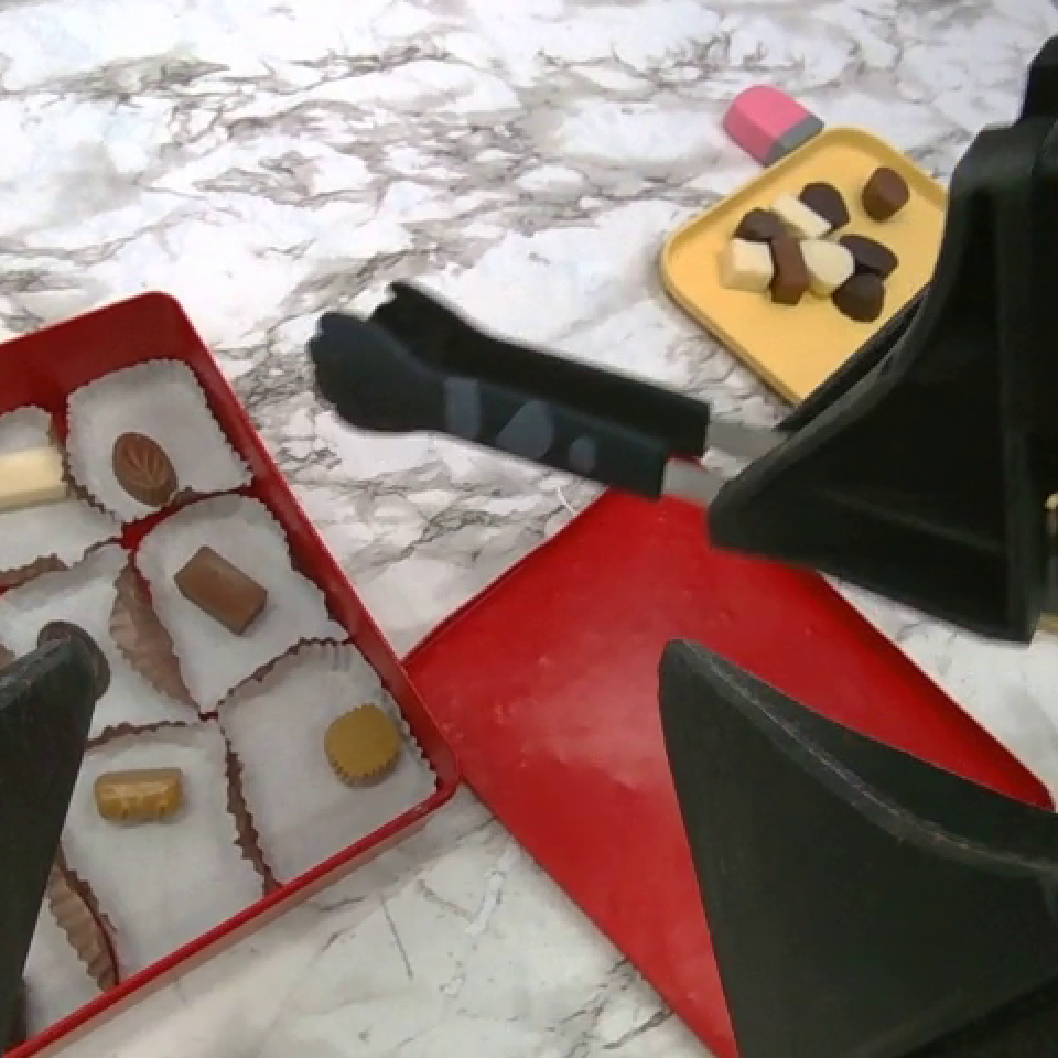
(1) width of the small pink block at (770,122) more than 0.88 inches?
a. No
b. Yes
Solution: b
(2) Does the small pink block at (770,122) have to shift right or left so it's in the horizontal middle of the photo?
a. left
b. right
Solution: a
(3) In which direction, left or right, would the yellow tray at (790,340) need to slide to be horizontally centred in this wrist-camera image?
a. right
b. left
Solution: b
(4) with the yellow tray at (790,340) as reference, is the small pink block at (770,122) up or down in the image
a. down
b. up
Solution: b
